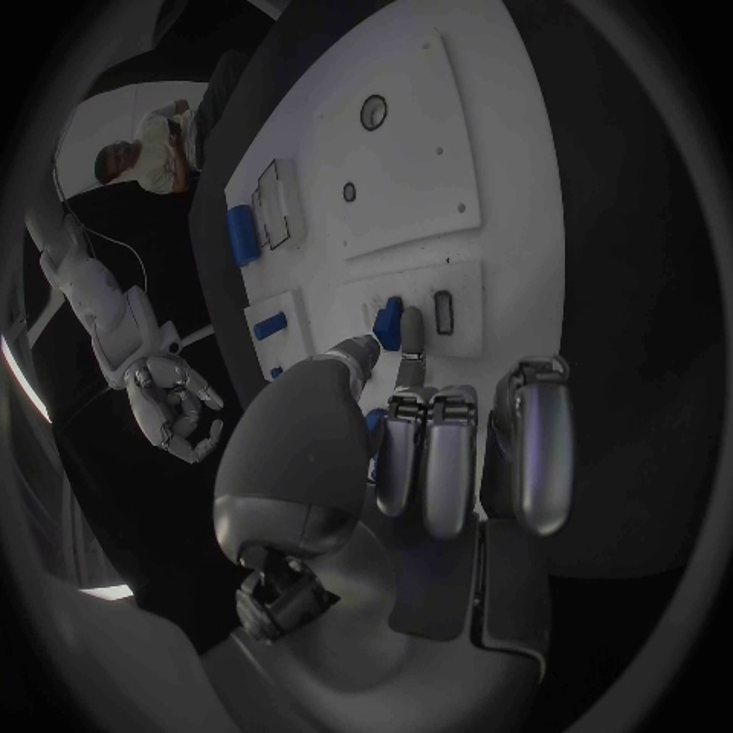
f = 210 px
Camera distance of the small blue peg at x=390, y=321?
roughly 139 mm

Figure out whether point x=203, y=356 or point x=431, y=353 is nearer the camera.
point x=431, y=353

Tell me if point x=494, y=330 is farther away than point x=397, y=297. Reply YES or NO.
NO

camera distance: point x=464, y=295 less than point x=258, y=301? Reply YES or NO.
YES

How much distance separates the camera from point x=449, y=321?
roughly 132 mm

